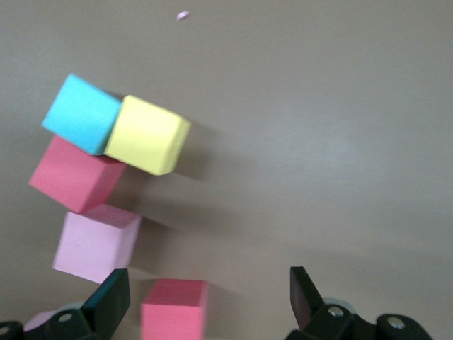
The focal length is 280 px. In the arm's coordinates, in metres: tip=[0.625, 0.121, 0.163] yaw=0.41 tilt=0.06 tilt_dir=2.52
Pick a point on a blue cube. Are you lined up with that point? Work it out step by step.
Blue cube: at (82, 115)
Where the gripper would land: (222, 211)
Offset right in the image: about -0.132 m
Offset up in the image: about 0.110 m
Image right, in the arm's axes = (cos(yaw), sin(yaw)) = (cos(0.41), sin(0.41)) = (0.917, 0.399)
Image up, in the arm's axes = (-sin(yaw), cos(yaw)) = (-0.399, 0.917)
Move = offset right * image right + offset up * image up = -0.132 * (0.917, 0.399) + 0.110 * (-0.399, 0.917) = (-0.165, 0.048) m
New position = tip + move = (0.625, 0.121) + (-0.165, 0.048) = (0.460, 0.169) m
Length of the move = sqrt((-0.165)^2 + 0.048^2) = 0.172 m
Lined up (within 0.02 m)? 0.172 >= 0.02, so no
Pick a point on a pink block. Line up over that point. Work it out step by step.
Pink block: at (79, 180)
Where the gripper would land: (222, 211)
Offset right in the image: about -0.139 m
Offset up in the image: about 0.046 m
Image right, in the arm's axes = (cos(yaw), sin(yaw)) = (cos(0.41), sin(0.41)) = (0.917, 0.399)
Image up, in the arm's axes = (-sin(yaw), cos(yaw)) = (-0.399, 0.917)
Move = offset right * image right + offset up * image up = -0.139 * (0.917, 0.399) + 0.046 * (-0.399, 0.917) = (-0.146, -0.013) m
New position = tip + move = (0.625, 0.121) + (-0.146, -0.013) = (0.479, 0.108) m
Length of the move = sqrt((-0.146)^2 + (-0.013)^2) = 0.147 m
Lined up before the move (within 0.02 m)? 0.147 >= 0.02, so no
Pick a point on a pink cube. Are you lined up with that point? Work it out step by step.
Pink cube: at (98, 239)
Where the gripper would land: (222, 211)
Offset right in the image: about -0.124 m
Offset up in the image: about -0.015 m
Image right, in the arm's axes = (cos(yaw), sin(yaw)) = (cos(0.41), sin(0.41)) = (0.917, 0.399)
Image up, in the arm's axes = (-sin(yaw), cos(yaw)) = (-0.399, 0.917)
Move = offset right * image right + offset up * image up = -0.124 * (0.917, 0.399) + (-0.015) * (-0.399, 0.917) = (-0.108, -0.063) m
New position = tip + move = (0.625, 0.121) + (-0.108, -0.063) = (0.517, 0.058) m
Length of the move = sqrt((-0.108)^2 + (-0.063)^2) = 0.125 m
Lined up (within 0.02 m)? 0.125 >= 0.02, so no
